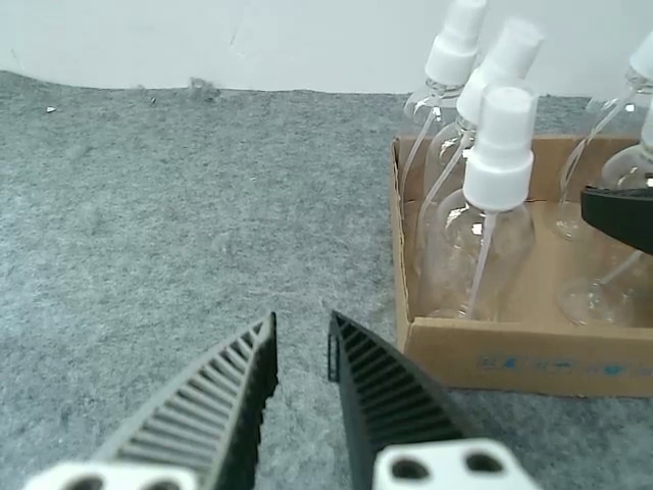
Prompt: Camera distance of the spot at (x=338, y=112)?
Response: 16.7 in

Prompt: Depth reading at the spot at (x=333, y=151)?
Response: 15.0 in

Prompt: how far is it the spot at (x=178, y=447) to the spot at (x=483, y=260)
Response: 6.5 in

Prompt: Estimate the camera's range to the spot at (x=178, y=447).
Response: 3.2 in

Prompt: hey which is further back, the spot at (x=397, y=457) or the spot at (x=483, y=260)
Response: the spot at (x=483, y=260)

